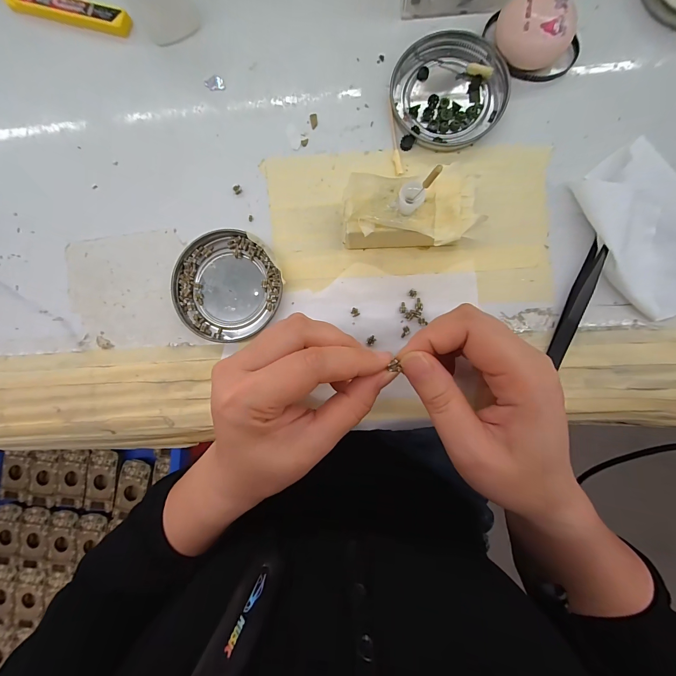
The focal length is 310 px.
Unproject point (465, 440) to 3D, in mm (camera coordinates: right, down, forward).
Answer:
(62, 50, 152)

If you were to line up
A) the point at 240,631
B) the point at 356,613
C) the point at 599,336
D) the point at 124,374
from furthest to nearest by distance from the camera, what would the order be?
the point at 124,374, the point at 599,336, the point at 356,613, the point at 240,631

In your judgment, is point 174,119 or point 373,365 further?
point 174,119

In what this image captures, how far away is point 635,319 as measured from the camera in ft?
0.695

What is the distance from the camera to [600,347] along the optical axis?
21.0cm

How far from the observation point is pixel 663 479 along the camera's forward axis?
0.962m

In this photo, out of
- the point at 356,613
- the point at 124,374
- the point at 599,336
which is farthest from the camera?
the point at 124,374

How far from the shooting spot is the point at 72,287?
24.5 centimetres

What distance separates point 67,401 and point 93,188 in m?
0.164

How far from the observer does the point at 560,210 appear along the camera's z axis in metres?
0.215

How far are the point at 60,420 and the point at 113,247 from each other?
13.7 centimetres

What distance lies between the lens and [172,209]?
0.782ft

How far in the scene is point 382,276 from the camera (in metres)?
0.225

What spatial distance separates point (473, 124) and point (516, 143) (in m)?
0.033

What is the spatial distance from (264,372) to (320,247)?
118mm

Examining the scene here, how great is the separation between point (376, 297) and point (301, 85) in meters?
0.171

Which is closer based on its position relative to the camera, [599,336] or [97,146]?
[599,336]

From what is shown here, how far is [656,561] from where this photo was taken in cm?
104.4

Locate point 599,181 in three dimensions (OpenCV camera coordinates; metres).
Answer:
(0.174, -0.104, 0.208)

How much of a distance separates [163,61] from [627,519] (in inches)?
66.67

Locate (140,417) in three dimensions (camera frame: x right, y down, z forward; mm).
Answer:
(-146, 58, 230)

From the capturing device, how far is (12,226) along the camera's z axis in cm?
24.8
